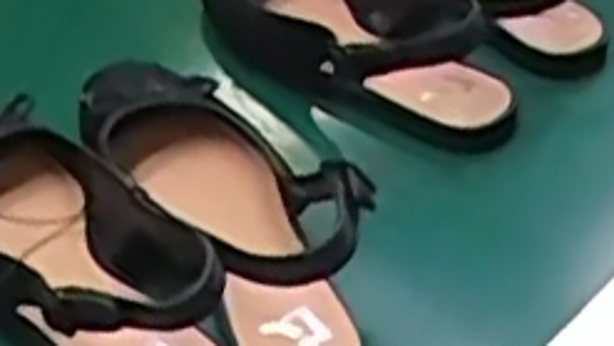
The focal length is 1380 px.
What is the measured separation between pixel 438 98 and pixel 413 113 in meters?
0.028

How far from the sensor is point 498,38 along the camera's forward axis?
2.800 feet

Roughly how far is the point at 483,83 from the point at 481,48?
1.43 inches

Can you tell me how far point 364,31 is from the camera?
886mm

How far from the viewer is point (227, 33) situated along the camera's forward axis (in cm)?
88.1

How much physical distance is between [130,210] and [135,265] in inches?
1.22

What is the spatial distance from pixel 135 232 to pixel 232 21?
22.4 cm

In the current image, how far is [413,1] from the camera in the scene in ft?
2.789

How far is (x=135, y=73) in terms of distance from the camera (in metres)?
0.814

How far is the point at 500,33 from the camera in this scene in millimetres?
857

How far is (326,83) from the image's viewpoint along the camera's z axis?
32.13 inches

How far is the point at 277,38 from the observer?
849 millimetres

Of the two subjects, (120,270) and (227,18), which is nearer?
(120,270)

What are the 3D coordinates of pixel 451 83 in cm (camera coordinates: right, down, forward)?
(8.6, -5.3, 81.6)

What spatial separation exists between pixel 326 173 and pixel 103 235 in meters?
0.144

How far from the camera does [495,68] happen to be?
0.857 m

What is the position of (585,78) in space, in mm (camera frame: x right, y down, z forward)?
(174, -59, 857)

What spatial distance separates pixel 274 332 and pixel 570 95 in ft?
1.010

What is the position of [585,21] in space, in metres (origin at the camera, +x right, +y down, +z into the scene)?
(0.172, -0.094, 0.847)
